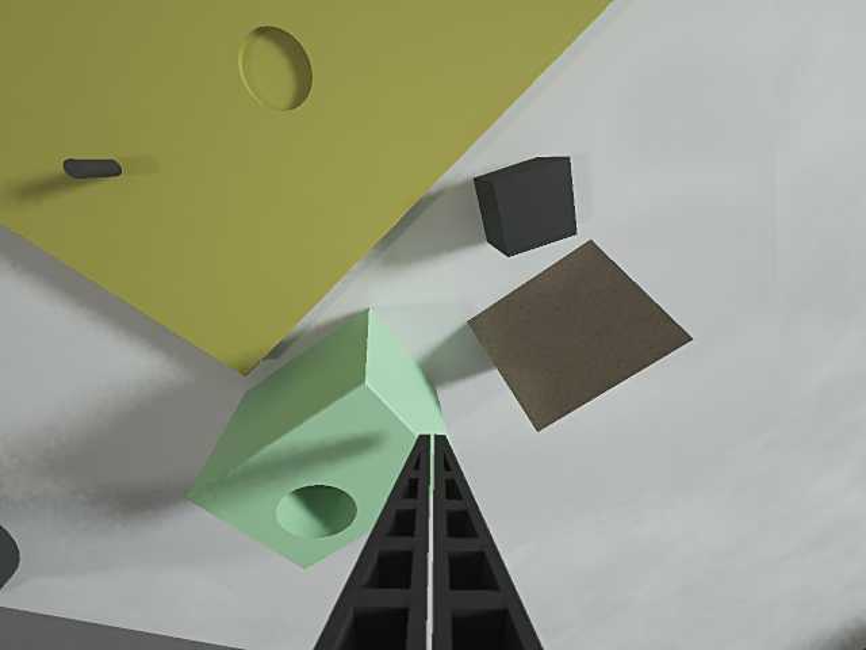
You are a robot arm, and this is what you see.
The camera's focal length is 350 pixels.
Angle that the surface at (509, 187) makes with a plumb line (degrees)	90 degrees
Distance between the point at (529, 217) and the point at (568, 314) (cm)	5.0 centimeters
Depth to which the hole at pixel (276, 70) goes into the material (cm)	0.3 centimeters
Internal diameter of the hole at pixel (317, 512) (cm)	2.8 centimeters
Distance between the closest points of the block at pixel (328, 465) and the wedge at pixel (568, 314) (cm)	3.3 centimeters
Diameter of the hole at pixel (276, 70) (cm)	2.1 centimeters
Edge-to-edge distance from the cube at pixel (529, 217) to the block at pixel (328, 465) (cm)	6.0 centimeters
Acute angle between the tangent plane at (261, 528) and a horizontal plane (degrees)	0 degrees
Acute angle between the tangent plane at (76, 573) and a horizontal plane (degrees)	0 degrees
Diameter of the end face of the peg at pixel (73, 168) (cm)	0.5 centimeters
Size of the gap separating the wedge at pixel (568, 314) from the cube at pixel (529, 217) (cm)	1.9 centimeters
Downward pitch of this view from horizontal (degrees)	63 degrees
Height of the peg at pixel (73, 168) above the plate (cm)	1.6 centimeters
